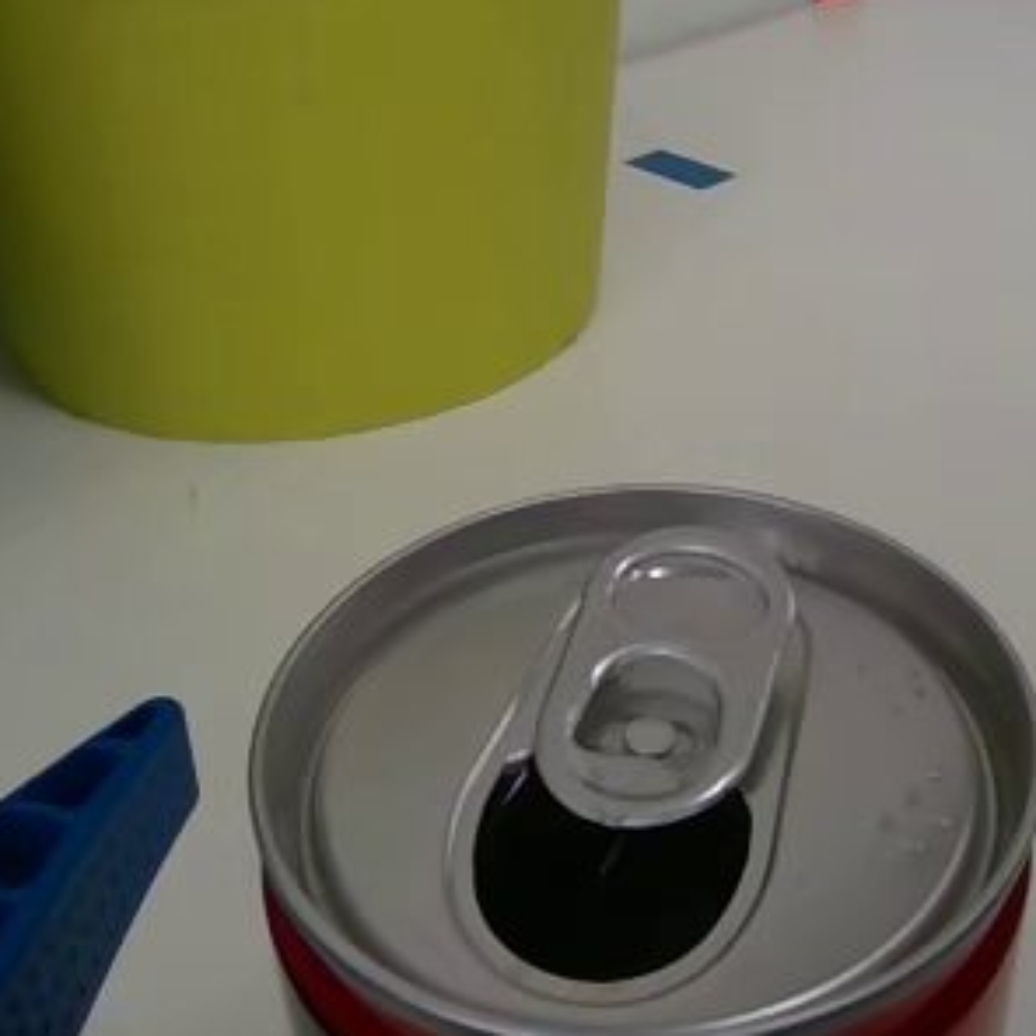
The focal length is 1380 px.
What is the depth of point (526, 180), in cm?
31.9
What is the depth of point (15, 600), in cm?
26.8
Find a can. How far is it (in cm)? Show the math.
Pixel: (645, 964)
Endpoints: (285, 967), (1013, 967)
Size in pixels = 1013 - 285 = 728 px
Actual size: about 4.5 cm
Depth = focal length * actual size / size in pixels = 1380 * 4.5 / 728 = 8.5 cm
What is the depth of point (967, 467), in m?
0.310
